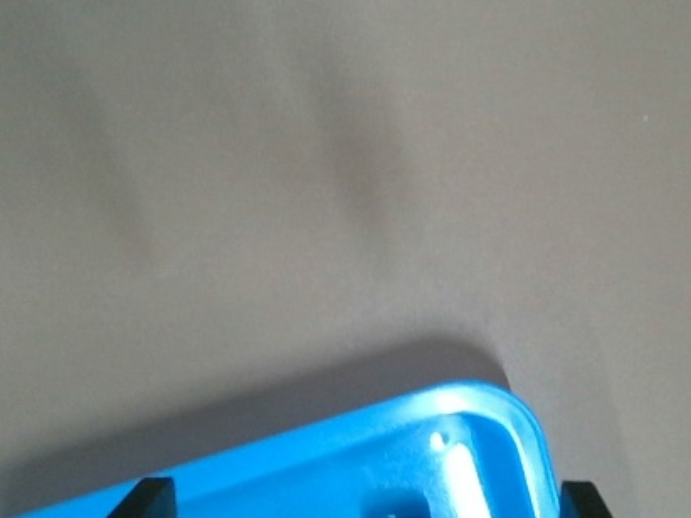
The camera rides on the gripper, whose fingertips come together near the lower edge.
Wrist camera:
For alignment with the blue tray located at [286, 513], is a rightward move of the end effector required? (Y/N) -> N.
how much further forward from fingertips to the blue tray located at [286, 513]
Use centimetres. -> 11.6 centimetres.
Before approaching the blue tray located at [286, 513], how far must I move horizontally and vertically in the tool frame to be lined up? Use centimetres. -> 4.3 centimetres left; 5.5 centimetres down.
